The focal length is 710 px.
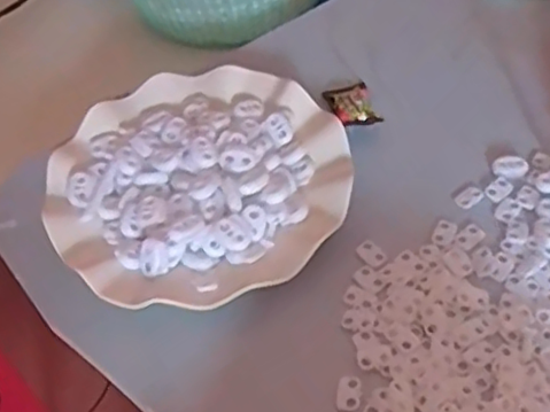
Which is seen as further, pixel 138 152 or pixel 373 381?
pixel 138 152

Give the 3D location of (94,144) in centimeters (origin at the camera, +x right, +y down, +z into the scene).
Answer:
(-11.8, -4.1, 46.8)

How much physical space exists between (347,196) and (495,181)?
100mm

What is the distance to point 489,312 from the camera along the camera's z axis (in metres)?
0.381

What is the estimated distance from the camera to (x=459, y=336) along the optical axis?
0.373m

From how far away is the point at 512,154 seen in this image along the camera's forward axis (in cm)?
45.6

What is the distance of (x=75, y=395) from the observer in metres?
1.173

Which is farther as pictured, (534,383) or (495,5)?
(495,5)

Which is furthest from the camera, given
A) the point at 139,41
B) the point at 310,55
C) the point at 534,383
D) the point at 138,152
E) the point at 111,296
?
the point at 139,41

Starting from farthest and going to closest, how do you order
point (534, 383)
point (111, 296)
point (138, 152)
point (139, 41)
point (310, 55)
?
point (139, 41) > point (310, 55) > point (138, 152) > point (111, 296) > point (534, 383)

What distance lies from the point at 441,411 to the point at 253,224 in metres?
0.147

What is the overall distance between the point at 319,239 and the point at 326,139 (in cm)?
8.2

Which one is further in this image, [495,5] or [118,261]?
[495,5]

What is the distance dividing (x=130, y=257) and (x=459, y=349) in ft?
0.619

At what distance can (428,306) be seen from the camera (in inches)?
15.17

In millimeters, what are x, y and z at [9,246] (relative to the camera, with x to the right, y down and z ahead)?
(-167, 25, 455)

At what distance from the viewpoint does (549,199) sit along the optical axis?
42.7 centimetres

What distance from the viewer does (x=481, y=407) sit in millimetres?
347

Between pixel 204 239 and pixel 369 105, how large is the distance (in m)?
0.159

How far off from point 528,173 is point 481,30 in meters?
0.151

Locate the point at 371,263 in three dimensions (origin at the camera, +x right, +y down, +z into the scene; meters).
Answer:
(0.056, 0.034, 0.411)

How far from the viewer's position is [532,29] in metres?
0.532

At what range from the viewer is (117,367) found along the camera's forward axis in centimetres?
39.1
